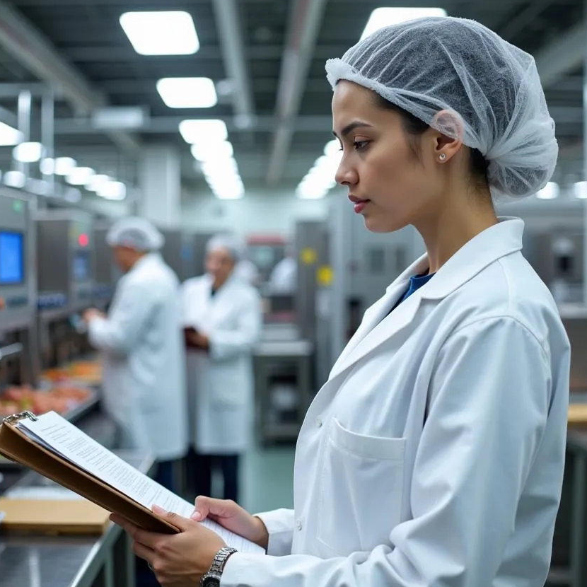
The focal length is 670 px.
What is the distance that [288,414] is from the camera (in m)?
5.46

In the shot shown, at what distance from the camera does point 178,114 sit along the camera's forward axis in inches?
338

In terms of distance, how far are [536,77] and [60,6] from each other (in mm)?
4928

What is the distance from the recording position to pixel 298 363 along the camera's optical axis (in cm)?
535

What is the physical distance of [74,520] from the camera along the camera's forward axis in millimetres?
1656

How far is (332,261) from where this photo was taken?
465 cm

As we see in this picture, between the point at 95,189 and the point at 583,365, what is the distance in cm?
1249

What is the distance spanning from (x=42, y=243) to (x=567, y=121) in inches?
274

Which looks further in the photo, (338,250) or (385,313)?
(338,250)

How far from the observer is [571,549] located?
116 inches

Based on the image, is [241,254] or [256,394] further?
[256,394]

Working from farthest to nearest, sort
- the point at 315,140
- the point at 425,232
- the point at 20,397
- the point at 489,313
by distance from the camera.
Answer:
the point at 315,140
the point at 20,397
the point at 425,232
the point at 489,313

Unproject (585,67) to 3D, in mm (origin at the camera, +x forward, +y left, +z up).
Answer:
(5760, -2512, 1940)

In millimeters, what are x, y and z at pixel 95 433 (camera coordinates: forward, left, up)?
(2897, 857, -604)

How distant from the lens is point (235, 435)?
12.2 ft

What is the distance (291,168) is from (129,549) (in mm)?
11251

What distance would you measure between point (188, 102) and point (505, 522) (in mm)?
6096

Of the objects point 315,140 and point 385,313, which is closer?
point 385,313

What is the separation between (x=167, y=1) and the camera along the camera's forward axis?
483 centimetres

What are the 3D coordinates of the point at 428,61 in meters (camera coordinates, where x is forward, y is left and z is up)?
(0.92, -0.19, 0.32)

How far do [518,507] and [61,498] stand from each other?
4.50ft

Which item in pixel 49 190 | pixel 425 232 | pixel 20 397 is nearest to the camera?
pixel 425 232

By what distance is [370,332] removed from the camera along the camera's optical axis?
3.32 feet
